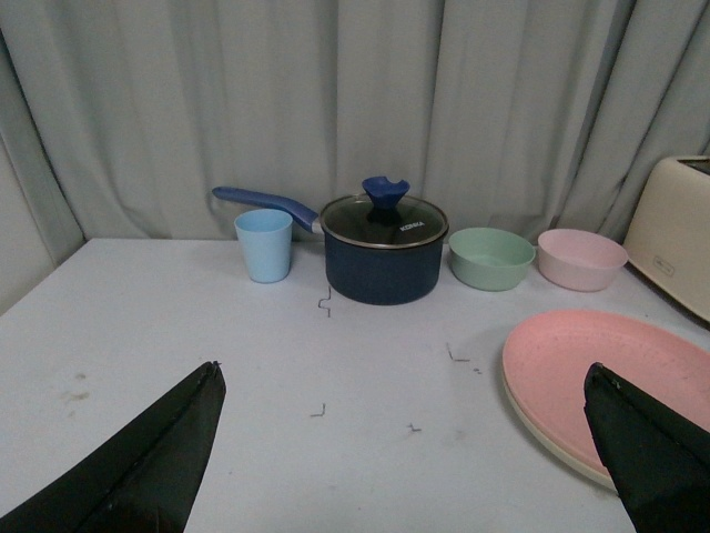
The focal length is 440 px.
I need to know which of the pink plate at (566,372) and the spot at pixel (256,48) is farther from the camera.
spot at pixel (256,48)
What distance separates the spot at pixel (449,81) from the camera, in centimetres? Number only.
54.6
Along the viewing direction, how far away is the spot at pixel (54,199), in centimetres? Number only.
63.5
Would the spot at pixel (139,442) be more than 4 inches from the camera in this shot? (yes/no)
No.
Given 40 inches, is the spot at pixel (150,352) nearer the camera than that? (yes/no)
Yes.
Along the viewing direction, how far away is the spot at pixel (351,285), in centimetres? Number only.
56.8
